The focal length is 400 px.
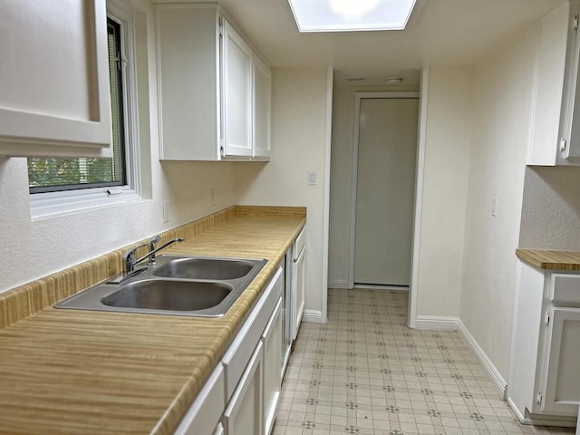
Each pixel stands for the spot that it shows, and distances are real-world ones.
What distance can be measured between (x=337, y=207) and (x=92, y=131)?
3.60 metres

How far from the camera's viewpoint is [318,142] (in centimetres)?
331

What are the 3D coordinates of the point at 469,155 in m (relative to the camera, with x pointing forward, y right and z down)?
(3.12, 1.39, -0.48)

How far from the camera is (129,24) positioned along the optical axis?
183 centimetres

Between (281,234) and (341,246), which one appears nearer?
(281,234)

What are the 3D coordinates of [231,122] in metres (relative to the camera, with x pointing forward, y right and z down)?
(2.15, -0.31, -0.50)

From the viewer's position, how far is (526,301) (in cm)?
214

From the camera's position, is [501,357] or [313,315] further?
[313,315]

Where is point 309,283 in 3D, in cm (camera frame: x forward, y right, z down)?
(345, 17, 56)

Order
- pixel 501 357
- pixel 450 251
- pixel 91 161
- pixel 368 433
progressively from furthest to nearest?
pixel 450 251 → pixel 501 357 → pixel 368 433 → pixel 91 161

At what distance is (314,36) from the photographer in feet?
7.96

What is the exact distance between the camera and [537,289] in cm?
202

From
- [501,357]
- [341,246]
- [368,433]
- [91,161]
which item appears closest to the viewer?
[91,161]

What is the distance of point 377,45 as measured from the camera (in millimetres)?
2580

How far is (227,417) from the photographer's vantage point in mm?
1120

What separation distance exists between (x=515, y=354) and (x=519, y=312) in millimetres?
248

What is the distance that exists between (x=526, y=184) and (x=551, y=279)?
0.52 meters

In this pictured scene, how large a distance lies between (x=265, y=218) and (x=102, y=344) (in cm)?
231

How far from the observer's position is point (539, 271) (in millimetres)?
2010

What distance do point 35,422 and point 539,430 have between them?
2.31m

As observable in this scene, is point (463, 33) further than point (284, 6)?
Yes

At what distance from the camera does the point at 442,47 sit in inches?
102

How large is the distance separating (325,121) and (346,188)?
1157 mm
